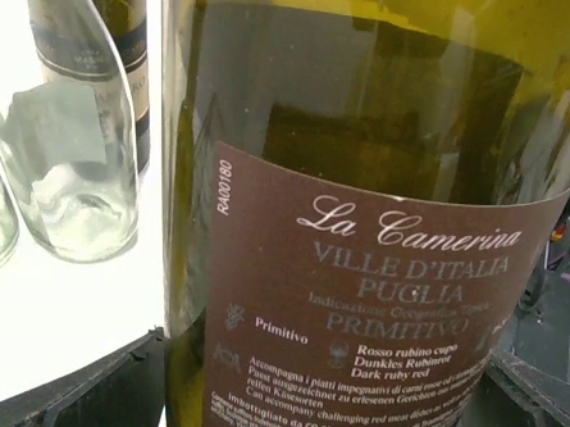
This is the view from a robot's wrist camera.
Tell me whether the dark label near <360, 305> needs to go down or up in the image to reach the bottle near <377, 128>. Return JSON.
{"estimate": "up"}
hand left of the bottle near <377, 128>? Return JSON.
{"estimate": true}
